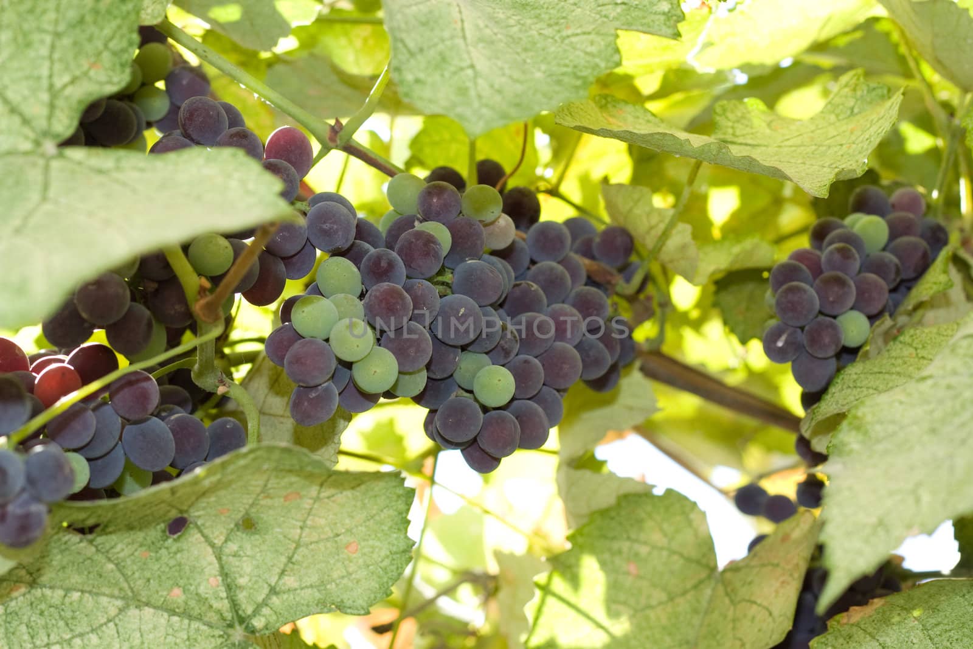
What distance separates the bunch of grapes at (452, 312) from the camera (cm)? Roughly 41.1 cm.
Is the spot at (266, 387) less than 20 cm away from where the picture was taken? No.
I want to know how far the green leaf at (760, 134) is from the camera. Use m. Roughly 0.470 m.
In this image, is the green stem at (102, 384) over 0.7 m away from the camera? No.
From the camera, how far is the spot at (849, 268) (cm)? Roughly 49.0 cm.
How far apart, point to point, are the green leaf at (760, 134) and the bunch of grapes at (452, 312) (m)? Roughly 0.145 m.
